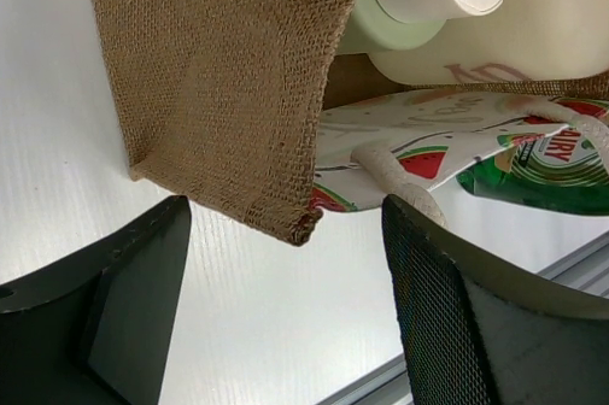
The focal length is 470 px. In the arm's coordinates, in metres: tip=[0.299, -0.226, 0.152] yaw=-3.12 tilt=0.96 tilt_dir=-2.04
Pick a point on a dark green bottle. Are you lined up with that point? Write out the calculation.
Dark green bottle: pixel (555, 172)
Where the gripper would land if lowered straight down: (281, 207)
Error right in the image ≈ 0.283 m
Error up in the image ≈ -0.015 m, ignoring height (the point only appears above the landing spot because of the viewpoint)
Image right, in the arm's axes = (cos(yaw), sin(yaw)) = (cos(-3.12), sin(-3.12)) = (-1.000, -0.022)
Image up, in the arm's axes = (-sin(yaw), cos(yaw)) = (0.022, -1.000)
Move = error right · image right + error up · image up = 0.283 · (-1.000, -0.022) + (-0.015) · (0.022, -1.000) = (-0.283, 0.009) m
Target = tip + move = (0.299, -0.226) + (-0.283, 0.009) = (0.016, -0.217) m
Length of the move = √((-0.283)² + 0.009²) = 0.283 m
Lined up (within 0.02 m)? 0.283 ≥ 0.02, so no
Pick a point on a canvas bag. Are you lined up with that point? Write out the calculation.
Canvas bag: pixel (222, 0)
Where the gripper would land if lowered straight down: (281, 207)
Error right in the image ≈ -0.008 m
Error up in the image ≈ 0.068 m
Image right, in the arm's axes = (cos(yaw), sin(yaw)) = (cos(-3.12), sin(-3.12)) = (-1.000, -0.022)
Image up, in the arm's axes = (-sin(yaw), cos(yaw)) = (0.022, -1.000)
Move = error right · image right + error up · image up = -0.008 · (-1.000, -0.022) + 0.068 · (0.022, -1.000) = (0.009, -0.068) m
Target = tip + move = (0.299, -0.226) + (0.009, -0.068) = (0.308, -0.294) m
Length of the move = √(0.009² + (-0.068)²) = 0.069 m
Lined up (within 0.02 m)? 0.069 ≥ 0.02, so no
